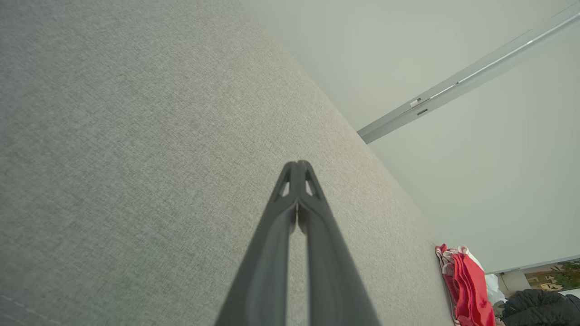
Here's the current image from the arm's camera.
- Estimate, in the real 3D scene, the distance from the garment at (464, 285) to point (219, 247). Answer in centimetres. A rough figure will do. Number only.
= 51
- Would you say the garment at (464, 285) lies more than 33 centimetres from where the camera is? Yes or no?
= yes
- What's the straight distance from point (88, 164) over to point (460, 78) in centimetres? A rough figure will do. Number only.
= 85
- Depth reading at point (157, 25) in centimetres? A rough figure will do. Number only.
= 22
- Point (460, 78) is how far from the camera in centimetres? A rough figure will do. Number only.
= 64
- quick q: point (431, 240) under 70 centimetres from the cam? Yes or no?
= yes
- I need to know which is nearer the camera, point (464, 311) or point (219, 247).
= point (219, 247)
